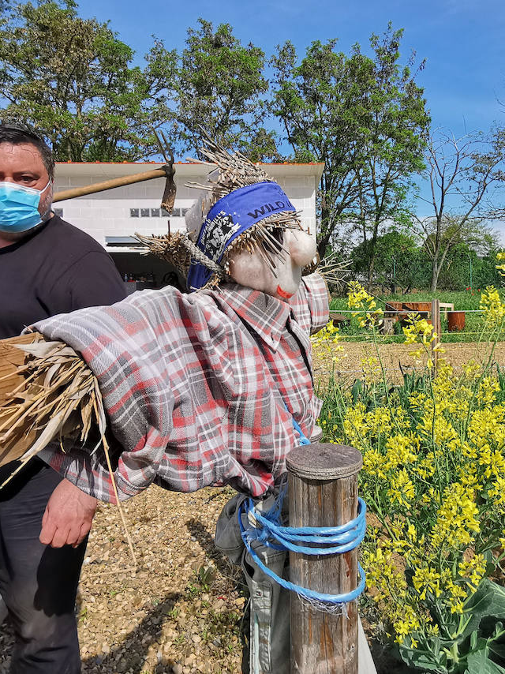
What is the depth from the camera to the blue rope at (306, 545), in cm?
124.6
